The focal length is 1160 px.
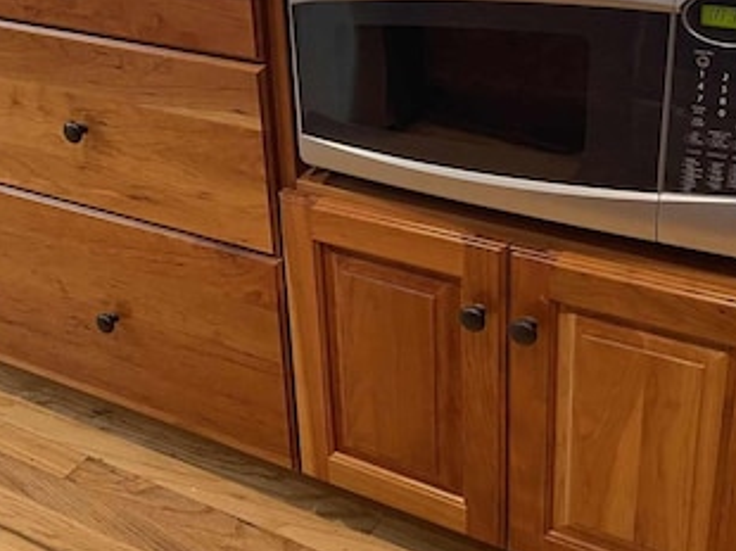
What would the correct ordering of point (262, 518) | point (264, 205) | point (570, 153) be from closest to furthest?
point (570, 153), point (264, 205), point (262, 518)

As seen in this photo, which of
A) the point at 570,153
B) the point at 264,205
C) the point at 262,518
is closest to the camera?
the point at 570,153

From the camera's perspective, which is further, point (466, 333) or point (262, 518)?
point (262, 518)

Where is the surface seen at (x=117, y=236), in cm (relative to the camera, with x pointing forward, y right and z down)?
(156, -34, -5)

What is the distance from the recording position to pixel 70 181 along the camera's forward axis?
1.55 m

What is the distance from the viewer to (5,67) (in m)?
1.51

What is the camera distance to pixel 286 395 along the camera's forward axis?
5.09 feet

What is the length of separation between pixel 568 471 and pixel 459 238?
0.31m

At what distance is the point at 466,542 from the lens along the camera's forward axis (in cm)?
162

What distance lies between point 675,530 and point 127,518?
779 millimetres

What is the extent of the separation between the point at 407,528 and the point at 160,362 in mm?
416

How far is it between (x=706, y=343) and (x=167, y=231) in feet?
2.28

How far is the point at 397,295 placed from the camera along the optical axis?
1.36m

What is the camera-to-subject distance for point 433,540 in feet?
5.33

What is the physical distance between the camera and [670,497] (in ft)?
4.29

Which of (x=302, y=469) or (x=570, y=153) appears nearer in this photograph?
(x=570, y=153)

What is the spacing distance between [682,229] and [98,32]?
2.40ft

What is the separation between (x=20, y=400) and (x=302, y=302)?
73 cm

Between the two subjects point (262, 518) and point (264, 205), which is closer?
point (264, 205)

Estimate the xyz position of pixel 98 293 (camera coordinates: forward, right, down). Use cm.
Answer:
(165, -39, 3)

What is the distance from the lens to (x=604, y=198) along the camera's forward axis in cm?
116

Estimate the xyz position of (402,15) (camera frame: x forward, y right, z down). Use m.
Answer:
(1.18, 0.04, -0.27)

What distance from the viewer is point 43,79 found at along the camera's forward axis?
1.48 metres
